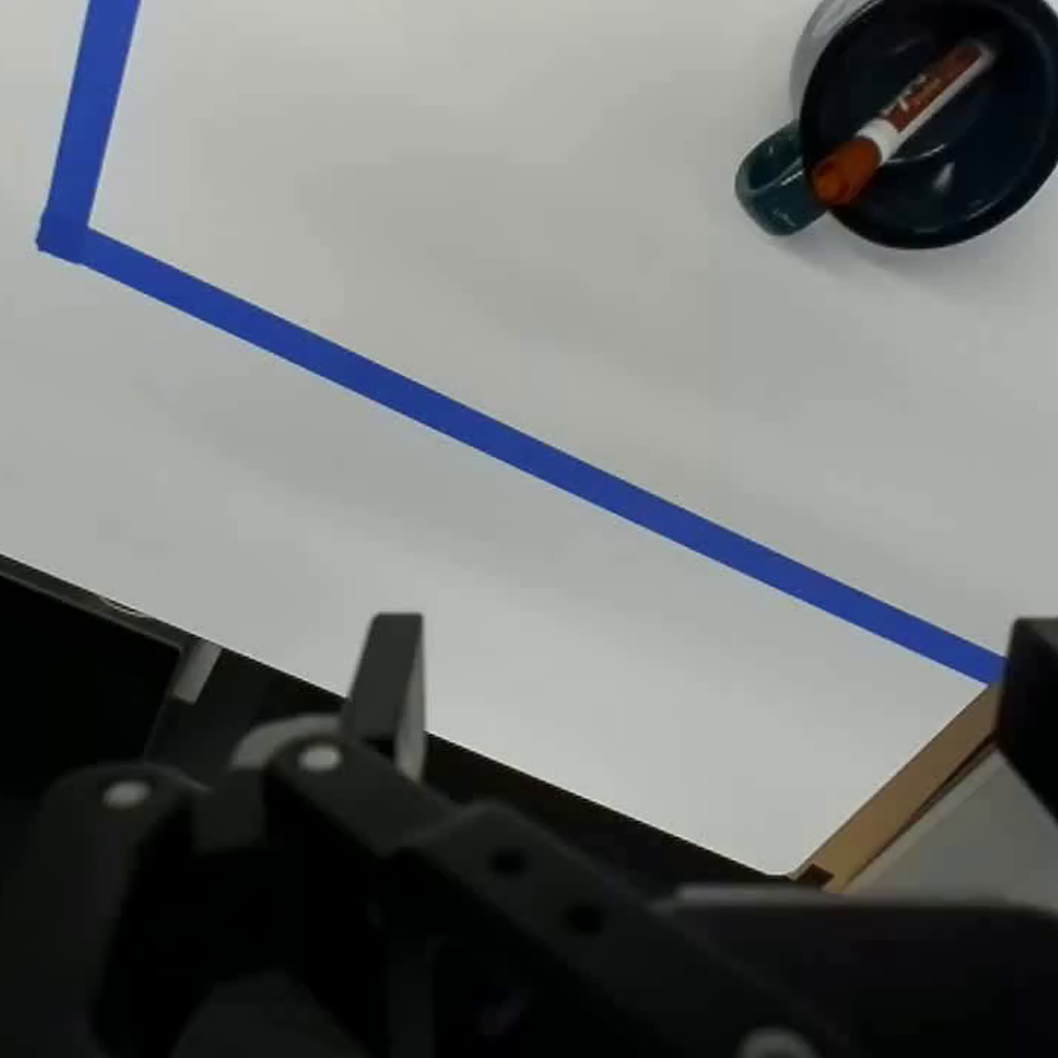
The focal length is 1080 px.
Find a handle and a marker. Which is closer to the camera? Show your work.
Handle: at (781, 203), depth ≈ 48.9 cm
Marker: at (839, 178), depth ≈ 43.0 cm
Depths: 43.0 < 48.9
Answer: marker
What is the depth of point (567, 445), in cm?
62.3
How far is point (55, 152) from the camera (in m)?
0.570
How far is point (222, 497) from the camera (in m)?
0.678
